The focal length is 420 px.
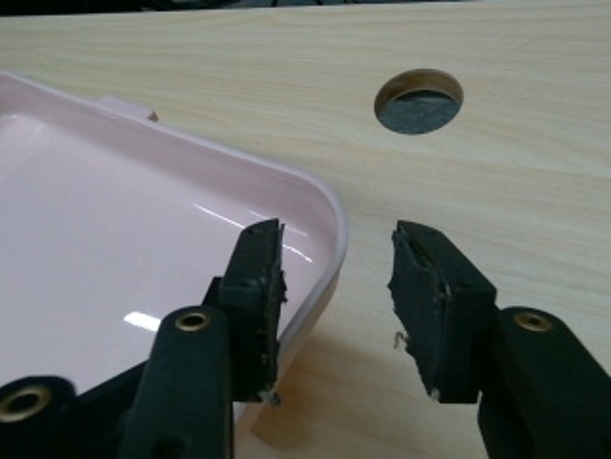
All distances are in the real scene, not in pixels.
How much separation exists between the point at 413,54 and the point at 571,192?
5.02 inches

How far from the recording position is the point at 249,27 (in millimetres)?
322

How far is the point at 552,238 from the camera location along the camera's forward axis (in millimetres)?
185

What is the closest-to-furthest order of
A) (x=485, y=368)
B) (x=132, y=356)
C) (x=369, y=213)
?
(x=485, y=368) < (x=132, y=356) < (x=369, y=213)

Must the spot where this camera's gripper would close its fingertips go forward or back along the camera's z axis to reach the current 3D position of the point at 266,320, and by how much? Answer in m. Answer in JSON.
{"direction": "back", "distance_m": 0.037}

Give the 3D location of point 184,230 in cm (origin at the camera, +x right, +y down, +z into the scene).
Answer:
(-5.6, 0.0, 19.0)

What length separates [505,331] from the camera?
0.067 meters

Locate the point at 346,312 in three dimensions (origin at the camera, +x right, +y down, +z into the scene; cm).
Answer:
(1.9, 3.9, 19.7)

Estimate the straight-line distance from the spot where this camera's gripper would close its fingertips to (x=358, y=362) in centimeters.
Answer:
9.1

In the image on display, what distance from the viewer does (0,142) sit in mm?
233

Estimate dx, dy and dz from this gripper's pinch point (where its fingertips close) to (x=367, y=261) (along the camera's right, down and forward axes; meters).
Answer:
(0.023, 0.009, 0.093)

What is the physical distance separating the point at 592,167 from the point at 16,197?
0.287 metres

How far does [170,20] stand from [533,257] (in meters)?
0.343

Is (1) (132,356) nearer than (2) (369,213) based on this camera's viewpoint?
Yes

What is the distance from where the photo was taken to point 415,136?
231 mm

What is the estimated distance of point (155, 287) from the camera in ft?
0.581

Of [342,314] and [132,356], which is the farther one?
[342,314]

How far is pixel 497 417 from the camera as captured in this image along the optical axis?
69 mm

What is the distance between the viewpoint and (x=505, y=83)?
23.0cm

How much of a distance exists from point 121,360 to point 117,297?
0.092ft

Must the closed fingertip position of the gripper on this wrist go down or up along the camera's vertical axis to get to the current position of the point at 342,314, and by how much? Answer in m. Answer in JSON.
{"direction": "down", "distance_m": 0.034}

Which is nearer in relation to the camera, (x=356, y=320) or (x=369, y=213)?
(x=356, y=320)

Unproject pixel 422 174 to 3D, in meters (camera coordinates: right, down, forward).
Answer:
(0.062, -0.029, 0.219)

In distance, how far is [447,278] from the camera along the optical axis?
7.5 centimetres

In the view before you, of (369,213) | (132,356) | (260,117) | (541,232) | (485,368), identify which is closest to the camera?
(485,368)

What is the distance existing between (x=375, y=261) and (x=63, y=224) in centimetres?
15.4

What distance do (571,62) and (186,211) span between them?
218mm
